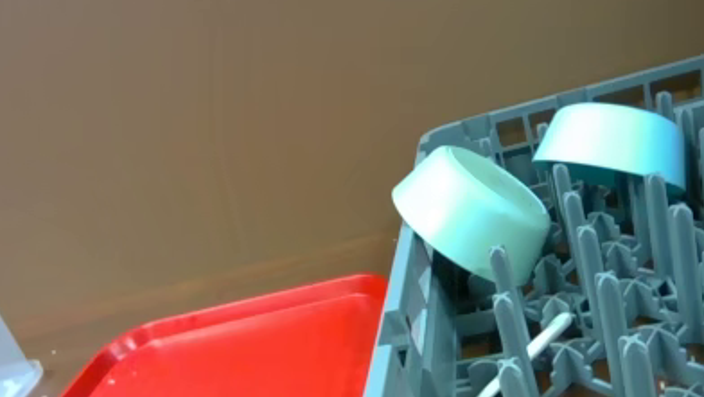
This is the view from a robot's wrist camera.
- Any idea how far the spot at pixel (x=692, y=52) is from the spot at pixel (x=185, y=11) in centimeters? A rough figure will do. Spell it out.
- forty-eight centimetres
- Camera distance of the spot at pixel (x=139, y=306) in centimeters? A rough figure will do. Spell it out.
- seventy centimetres
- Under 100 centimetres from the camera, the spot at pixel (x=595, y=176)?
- yes
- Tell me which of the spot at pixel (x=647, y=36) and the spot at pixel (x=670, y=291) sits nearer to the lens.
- the spot at pixel (x=670, y=291)
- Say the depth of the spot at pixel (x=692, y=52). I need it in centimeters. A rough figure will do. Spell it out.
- fifty-two centimetres
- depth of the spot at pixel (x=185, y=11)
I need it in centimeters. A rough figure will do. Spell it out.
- fifty-nine centimetres
